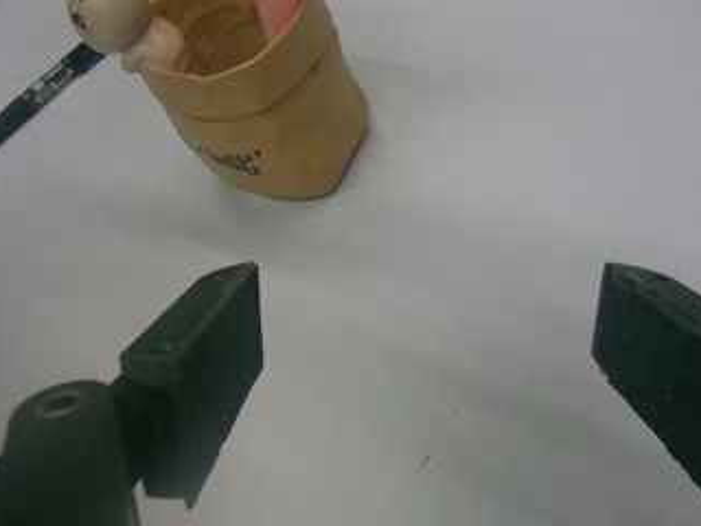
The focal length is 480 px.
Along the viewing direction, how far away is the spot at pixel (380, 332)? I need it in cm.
18.0
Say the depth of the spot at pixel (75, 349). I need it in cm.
22.6
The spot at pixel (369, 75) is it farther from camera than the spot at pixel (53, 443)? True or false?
true
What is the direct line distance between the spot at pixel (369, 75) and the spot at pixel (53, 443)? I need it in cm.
23.0
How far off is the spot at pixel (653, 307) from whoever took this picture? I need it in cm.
7.6
